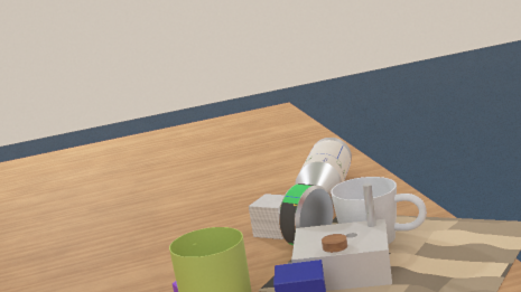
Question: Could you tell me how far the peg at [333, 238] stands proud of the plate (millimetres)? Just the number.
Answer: 11

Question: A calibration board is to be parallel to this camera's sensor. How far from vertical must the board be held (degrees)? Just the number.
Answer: 16

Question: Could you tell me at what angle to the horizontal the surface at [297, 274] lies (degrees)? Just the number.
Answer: 0

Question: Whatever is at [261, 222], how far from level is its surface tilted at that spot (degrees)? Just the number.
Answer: 90

